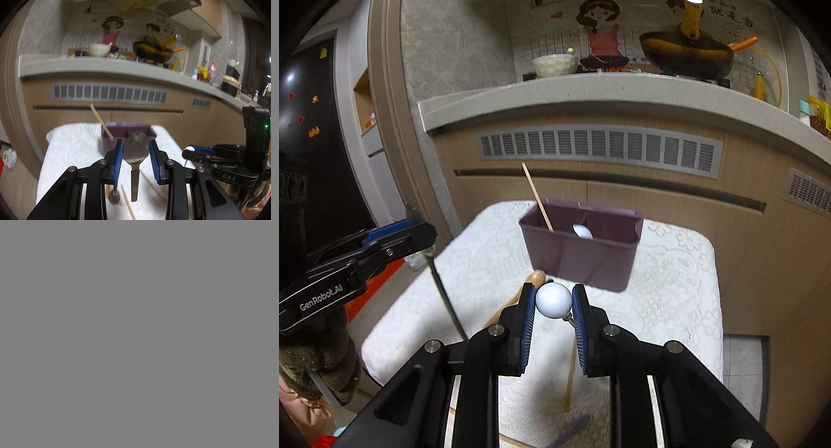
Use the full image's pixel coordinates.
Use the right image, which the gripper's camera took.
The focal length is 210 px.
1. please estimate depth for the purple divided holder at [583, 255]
around 0.31 meters
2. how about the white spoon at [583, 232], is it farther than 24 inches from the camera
no
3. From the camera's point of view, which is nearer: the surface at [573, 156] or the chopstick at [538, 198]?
the chopstick at [538, 198]
